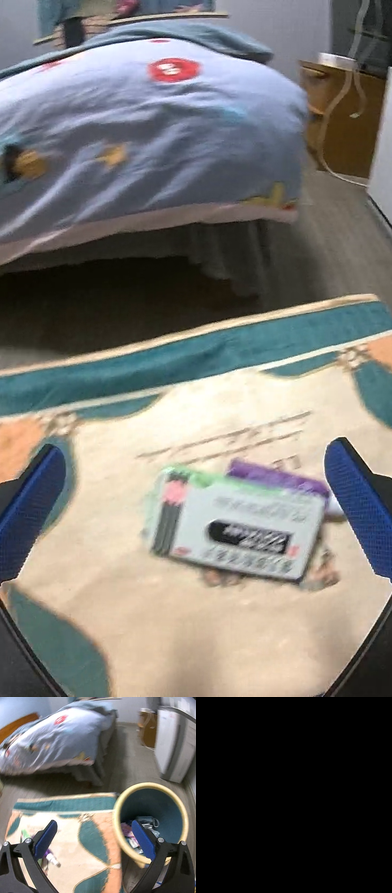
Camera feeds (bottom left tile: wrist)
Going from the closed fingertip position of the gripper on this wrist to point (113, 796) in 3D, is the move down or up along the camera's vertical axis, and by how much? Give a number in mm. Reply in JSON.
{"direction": "up", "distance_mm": 33}

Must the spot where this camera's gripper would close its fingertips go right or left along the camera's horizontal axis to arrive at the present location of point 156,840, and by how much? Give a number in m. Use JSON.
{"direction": "right", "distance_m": 0.058}

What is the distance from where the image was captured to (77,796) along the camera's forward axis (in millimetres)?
327

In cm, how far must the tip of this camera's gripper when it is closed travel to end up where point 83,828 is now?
14.6

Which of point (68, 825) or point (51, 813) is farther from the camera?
point (51, 813)

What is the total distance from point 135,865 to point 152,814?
0.861 feet

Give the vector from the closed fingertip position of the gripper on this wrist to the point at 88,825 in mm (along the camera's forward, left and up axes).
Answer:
(130, 23, -52)

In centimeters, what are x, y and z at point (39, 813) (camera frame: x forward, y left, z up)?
(30.6, 23.0, -7.4)

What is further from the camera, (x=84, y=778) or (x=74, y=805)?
(x=84, y=778)

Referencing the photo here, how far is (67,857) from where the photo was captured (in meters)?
0.206

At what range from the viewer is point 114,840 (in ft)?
0.729

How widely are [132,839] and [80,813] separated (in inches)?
9.28

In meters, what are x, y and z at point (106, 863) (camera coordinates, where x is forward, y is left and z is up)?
(0.188, -0.023, -0.172)

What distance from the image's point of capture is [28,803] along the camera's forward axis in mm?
332

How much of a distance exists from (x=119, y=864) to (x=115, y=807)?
157 millimetres

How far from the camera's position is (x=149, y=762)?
786 mm

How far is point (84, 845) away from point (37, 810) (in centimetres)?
23.8

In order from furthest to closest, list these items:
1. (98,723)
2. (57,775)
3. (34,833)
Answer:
(57,775)
(98,723)
(34,833)

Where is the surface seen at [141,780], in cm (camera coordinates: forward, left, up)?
(65.2, -33.4, 11.1)

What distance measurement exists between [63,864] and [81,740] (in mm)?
421

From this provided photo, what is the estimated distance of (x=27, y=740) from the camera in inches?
17.07

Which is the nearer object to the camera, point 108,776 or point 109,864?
point 109,864

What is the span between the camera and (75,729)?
0.963ft

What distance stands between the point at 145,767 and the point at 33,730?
95.4cm

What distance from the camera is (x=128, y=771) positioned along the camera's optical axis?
0.724 meters

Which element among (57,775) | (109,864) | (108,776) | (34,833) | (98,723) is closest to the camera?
(109,864)

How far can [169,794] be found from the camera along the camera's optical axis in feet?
0.838
